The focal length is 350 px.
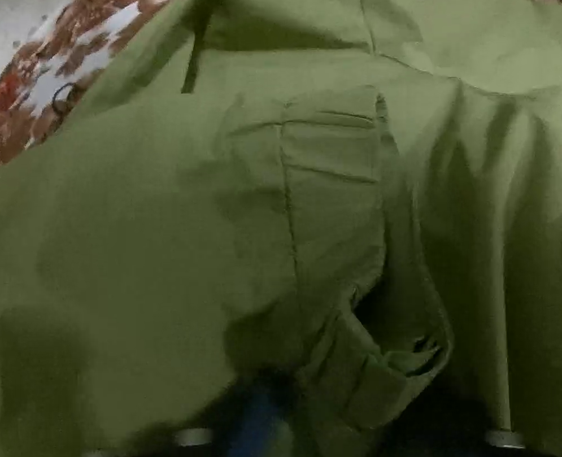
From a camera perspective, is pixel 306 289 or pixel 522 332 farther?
pixel 306 289

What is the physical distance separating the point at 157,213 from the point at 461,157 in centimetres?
13.4

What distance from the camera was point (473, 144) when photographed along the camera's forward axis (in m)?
0.139

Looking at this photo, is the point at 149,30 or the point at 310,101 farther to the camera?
the point at 149,30

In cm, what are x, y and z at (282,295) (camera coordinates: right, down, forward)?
(0.0, 2.4, 12.5)

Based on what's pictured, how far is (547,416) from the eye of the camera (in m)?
0.072

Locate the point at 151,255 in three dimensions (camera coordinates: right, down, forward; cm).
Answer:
(-5.4, 0.9, 13.6)

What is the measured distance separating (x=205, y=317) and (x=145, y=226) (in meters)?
0.047

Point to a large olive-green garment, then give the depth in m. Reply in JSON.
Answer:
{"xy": [287, 198], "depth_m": 0.136}

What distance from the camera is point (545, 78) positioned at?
0.213m

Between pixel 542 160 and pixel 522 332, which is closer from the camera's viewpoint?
pixel 522 332

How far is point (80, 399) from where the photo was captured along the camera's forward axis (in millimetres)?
113

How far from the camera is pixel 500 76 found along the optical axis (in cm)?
22.2

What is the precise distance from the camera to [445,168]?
0.142 metres

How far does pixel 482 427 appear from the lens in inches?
2.46

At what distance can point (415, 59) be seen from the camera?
229 millimetres

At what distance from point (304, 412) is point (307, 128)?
108 mm

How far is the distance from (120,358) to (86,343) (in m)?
0.018
